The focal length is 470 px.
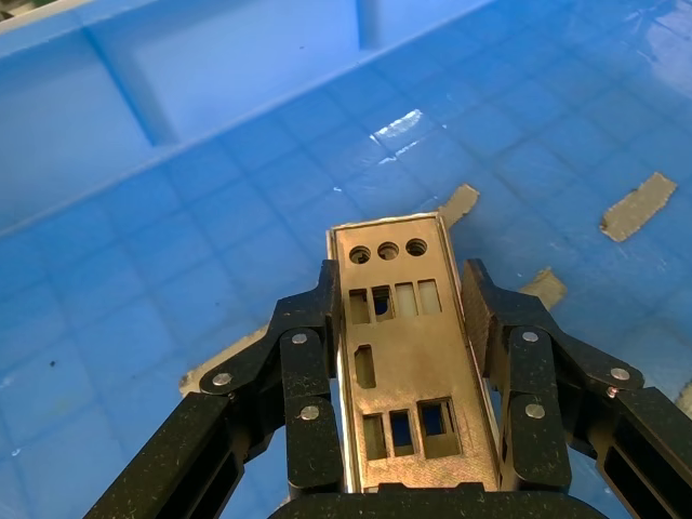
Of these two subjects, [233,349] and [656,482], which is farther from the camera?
[233,349]

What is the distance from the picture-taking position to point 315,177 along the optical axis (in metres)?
0.233

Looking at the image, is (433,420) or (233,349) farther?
(233,349)

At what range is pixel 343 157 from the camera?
23.9 cm

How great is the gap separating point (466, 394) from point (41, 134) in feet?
0.668

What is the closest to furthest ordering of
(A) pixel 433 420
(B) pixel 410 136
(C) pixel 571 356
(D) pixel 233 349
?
1. (C) pixel 571 356
2. (A) pixel 433 420
3. (D) pixel 233 349
4. (B) pixel 410 136

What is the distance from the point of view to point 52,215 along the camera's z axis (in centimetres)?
23.4

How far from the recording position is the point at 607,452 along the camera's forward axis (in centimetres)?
10.0

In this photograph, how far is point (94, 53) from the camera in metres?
0.197

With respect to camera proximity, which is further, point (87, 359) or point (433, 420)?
point (87, 359)

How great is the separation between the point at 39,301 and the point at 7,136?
0.230 feet

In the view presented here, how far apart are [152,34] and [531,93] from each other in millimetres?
189

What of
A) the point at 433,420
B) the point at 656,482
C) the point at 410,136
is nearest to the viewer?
the point at 656,482

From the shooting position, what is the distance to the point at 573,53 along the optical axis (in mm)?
266

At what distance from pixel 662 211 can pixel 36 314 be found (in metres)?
0.281

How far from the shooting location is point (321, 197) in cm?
22.7

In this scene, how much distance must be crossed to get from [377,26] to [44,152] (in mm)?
176

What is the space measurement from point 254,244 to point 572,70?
20.1 centimetres

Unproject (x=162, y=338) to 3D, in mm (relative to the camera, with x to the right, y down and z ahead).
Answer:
(-75, 33, 195)

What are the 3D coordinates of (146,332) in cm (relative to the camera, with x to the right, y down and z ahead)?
(-8.2, 3.0, 19.8)

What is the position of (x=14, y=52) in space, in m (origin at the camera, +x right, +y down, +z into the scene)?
(-0.123, -0.077, 0.181)

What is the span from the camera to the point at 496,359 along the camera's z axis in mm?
127

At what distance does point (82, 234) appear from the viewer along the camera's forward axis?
0.228m
